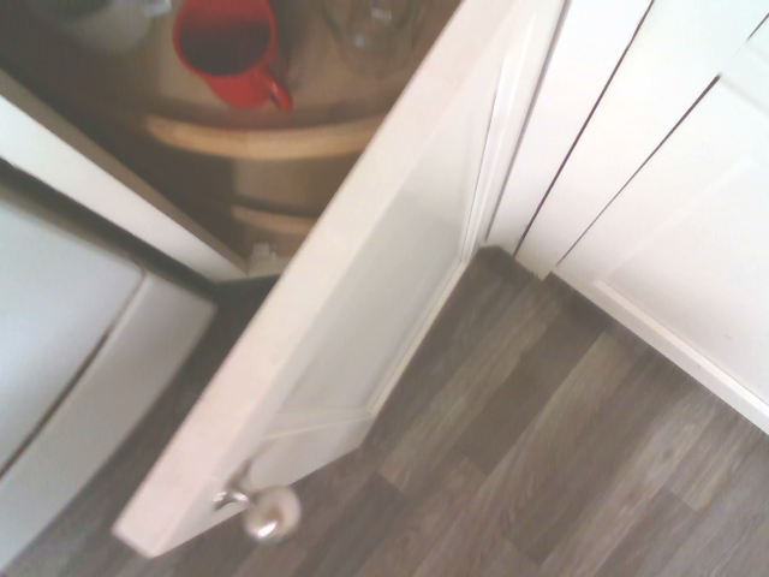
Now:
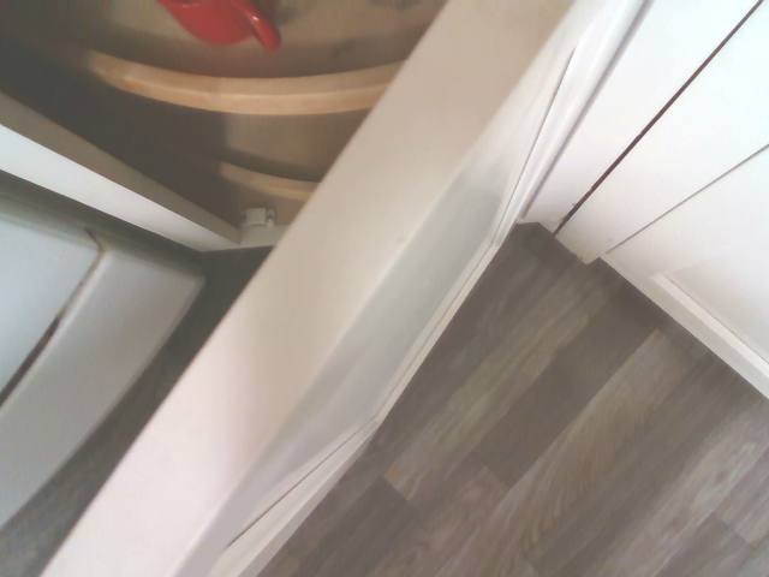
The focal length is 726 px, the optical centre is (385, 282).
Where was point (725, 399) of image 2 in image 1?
[665, 388]
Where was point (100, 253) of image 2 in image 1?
[142, 276]
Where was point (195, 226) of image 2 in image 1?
[216, 256]
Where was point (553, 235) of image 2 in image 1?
[512, 256]
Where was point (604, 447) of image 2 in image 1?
[567, 435]
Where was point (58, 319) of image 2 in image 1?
[108, 331]
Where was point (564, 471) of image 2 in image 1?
[533, 458]
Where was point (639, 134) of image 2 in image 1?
[563, 161]
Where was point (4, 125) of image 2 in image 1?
[99, 168]
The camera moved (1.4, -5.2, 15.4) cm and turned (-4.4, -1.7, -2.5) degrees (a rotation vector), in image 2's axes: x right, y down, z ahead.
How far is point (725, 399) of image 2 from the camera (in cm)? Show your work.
Same point in image 1: (665, 388)
Lens distortion: small
Corrected for the turn = (665, 388) rotated by (4.4, 1.7, 2.5) degrees = (684, 345)
Shift in y = 345 - 399 = -54 px
Pixels from centre = 345 - 282 = 63 px
Depth = (focal length * move down - pixels from centre * move ahead) / shift = (726 * (-5.2) - 63 * 15.4) / (-54) = (-3775.2 - 970.2) / (-54) = -4745.4 / (-54) = 87.9 cm
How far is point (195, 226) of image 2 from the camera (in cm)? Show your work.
Same point in image 1: (216, 256)
Lens distortion: small
Corrected for the turn = (216, 256) rotated by (4.4, 1.7, 2.5) degrees = (240, 193)
Shift in x = 240 - 195 = 45 px
Pixels from centre = 240 - 385 = -145 px
Depth = (focal length * move right - pixels from centre * move ahead) / shift = (726 * 1.4 - (-145) * 15.4) / 45 = (1016.4 - (-2233)) / 45 = 3249.4 / 45 = 72.2 cm
